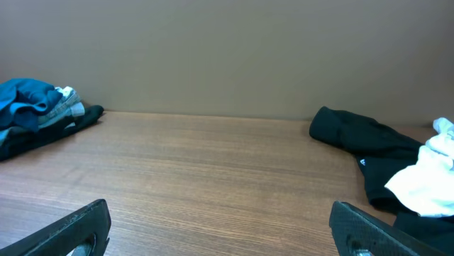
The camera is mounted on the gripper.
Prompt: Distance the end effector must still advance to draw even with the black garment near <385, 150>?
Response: That'd be 0.27 m.

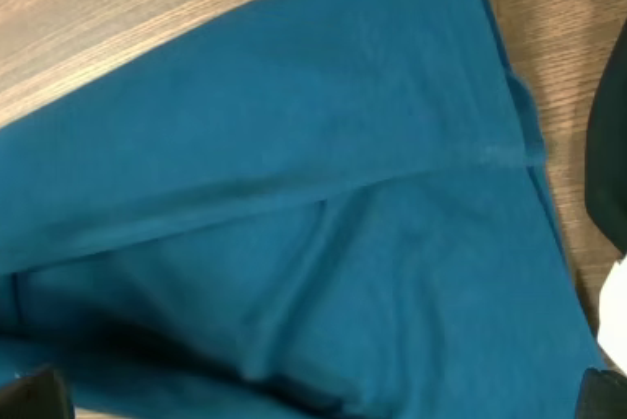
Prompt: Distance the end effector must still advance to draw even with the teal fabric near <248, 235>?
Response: That'd be 0.25 m.

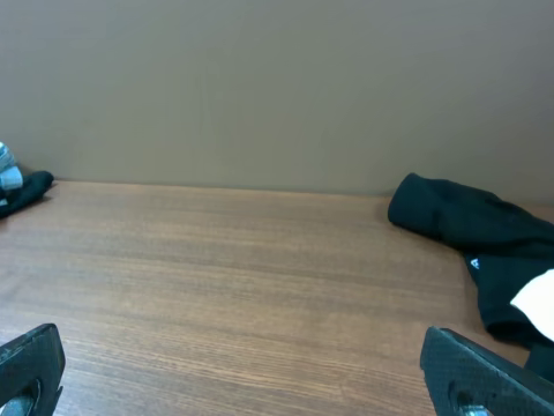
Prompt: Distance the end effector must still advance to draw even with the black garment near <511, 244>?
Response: That'd be 0.27 m.

